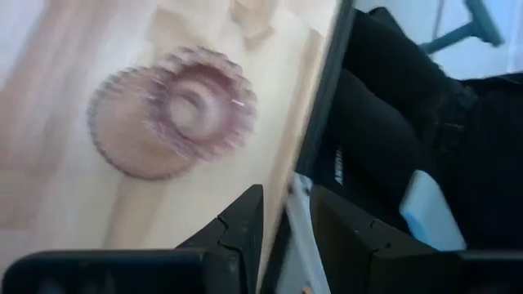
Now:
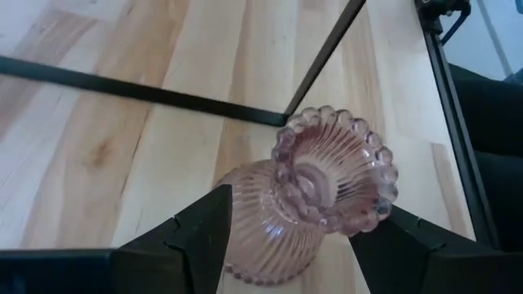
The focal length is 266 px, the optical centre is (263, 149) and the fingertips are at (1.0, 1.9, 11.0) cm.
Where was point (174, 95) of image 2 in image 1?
out of view
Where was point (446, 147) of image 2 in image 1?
[322, 38]
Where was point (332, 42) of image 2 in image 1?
out of view
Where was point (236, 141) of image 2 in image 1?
out of view
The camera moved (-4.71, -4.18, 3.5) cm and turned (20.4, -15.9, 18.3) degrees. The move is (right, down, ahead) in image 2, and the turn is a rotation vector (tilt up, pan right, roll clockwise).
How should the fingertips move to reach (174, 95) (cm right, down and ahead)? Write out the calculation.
Match in image 1: out of view, so can't triangulate
Estimated depth ≈ 17.6 cm
Right of the camera = (x − centre x) × depth / focal length = (174 − 263) × 17.6 / 266 = -5.9 cm
Down from the camera = (y − centre y) × depth / focal length = (95 − 149) × 17.6 / 266 = -3.6 cm
Offset = (right, down, depth) − fingertips = (-5.9, -3.6, 17.6) − (1.0, 1.9, 11.0) = (-6.9, -5.5, 6.6) cm
Between the fingers? no
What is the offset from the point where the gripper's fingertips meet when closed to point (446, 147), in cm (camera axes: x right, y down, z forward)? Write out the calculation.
Match in image 1: (322, 38)
Lens distortion: small
Without the rotation = (322, 38) rotated by (-20.4, 15.9, -18.3) degrees = (372, 109)
Disparity in x = 372 − 446 = -74 px
Pixels from centre = 372 − 263 = 109 px
Depth = (focal length × move right − pixels from centre × move ahead) / disparity = (266 × (-4.71) − 109 × 3.5) / (-74) = (-1252.86 − 381.5) / (-74) = -1634.36 / (-74) = 22.1 cm
Right of the camera ≈ 15.4 cm
Down from the camera ≈ -0.2 cm
Offset = (right, down, depth) − fingertips = (15.4, -0.2, 22.1) − (1.0, 1.9, 11.0) = (14.4, -2.1, 11.1) cm
Between the fingers? no
